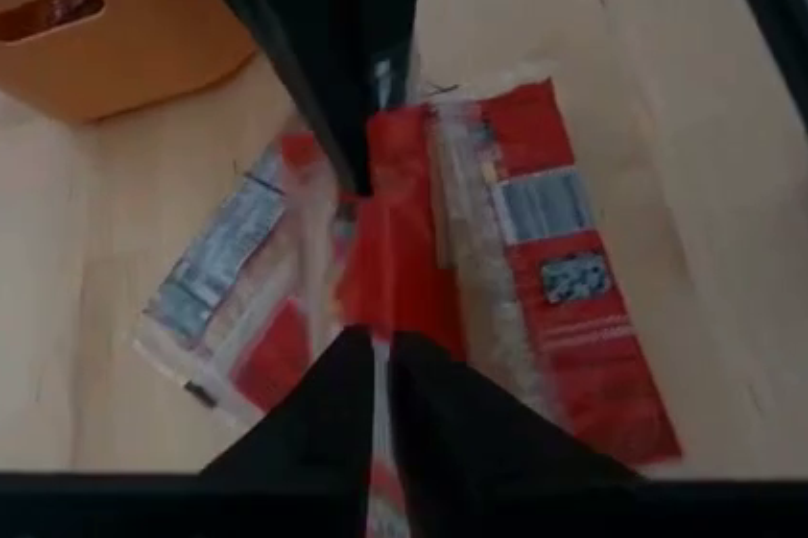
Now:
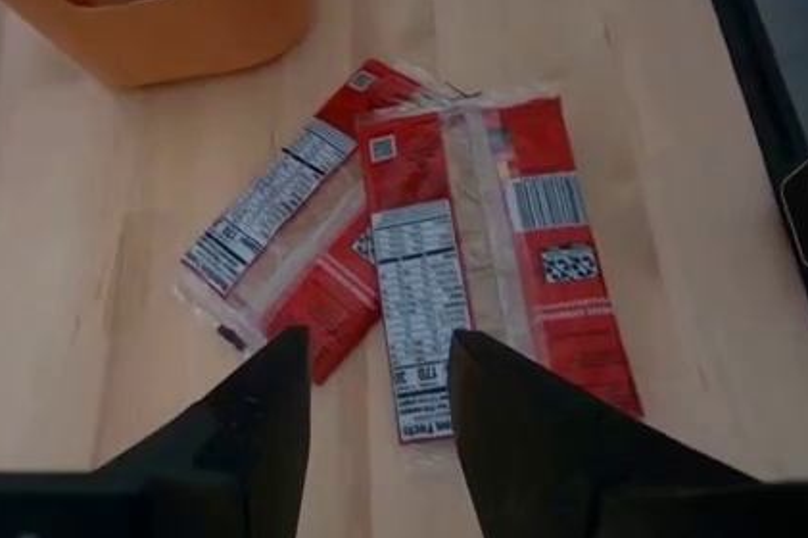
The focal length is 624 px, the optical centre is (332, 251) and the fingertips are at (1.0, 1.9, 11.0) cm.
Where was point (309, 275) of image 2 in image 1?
[280, 316]
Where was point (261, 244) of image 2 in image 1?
[227, 285]
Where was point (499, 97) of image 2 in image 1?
[481, 87]
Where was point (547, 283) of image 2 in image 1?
[551, 303]
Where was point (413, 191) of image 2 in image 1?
[389, 207]
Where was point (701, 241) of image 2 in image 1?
[737, 234]
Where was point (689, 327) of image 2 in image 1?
[732, 341]
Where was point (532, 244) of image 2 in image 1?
[529, 258]
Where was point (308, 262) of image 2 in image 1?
[278, 300]
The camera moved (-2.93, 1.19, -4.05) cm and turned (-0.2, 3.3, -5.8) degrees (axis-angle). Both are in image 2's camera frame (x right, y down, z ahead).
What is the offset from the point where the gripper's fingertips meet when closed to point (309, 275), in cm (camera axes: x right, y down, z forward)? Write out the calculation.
Same point in image 1: (280, 316)
Lens distortion: small
Corrected for the turn = (280, 316) rotated by (0.2, -3.3, 5.8) degrees = (237, 307)
Parallax in x = 237 − 309 = -72 px
Pixels from centre = 237 − 332 = -95 px
Depth = (focal length × move right − pixels from centre × move ahead) ÷ parallax = (624 × (-2.93) − (-95) × (-4.05)) ÷ (-72) = (-1828.32 − 384.75) ÷ (-72) = -2213.07 ÷ (-72) = 30.7 cm
Right of the camera = (x − centre x) × depth ÷ focal length = (309 − 332) × 30.7 ÷ 624 = -1.1 cm
Down from the camera = (y − centre y) × depth ÷ focal length = (275 − 251) × 30.7 ÷ 624 = 1.2 cm
Offset = (right, down, depth) − fingertips = (-1.1, 1.2, 30.7) − (1.0, 1.9, 11.0) = (-2.1, -0.7, 19.7) cm
Between the fingers? no
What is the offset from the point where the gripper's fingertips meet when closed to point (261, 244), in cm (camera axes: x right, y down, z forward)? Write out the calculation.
Same point in image 1: (227, 285)
Lens distortion: small
Corrected for the turn = (227, 285) rotated by (0.2, -3.3, 5.8) degrees = (187, 270)
Parallax in x = 187 − 261 = -74 px
Pixels from centre = 187 − 332 = -145 px
Depth = (focal length × move right − pixels from centre × move ahead) ÷ parallax = (624 × (-2.93) − (-145) × (-4.05)) ÷ (-74) = (-1828.32 − 587.25) ÷ (-74) = -2415.57 ÷ (-74) = 32.6 cm
Right of the camera = (x − centre x) × depth ÷ focal length = (261 − 332) × 32.6 ÷ 624 = -3.7 cm
Down from the camera = (y − centre y) × depth ÷ focal length = (244 − 251) × 32.6 ÷ 624 = -0.4 cm
Offset = (right, down, depth) − fingertips = (-3.7, -0.4, 32.6) − (1.0, 1.9, 11.0) = (-4.7, -2.3, 21.6) cm
Between the fingers? no
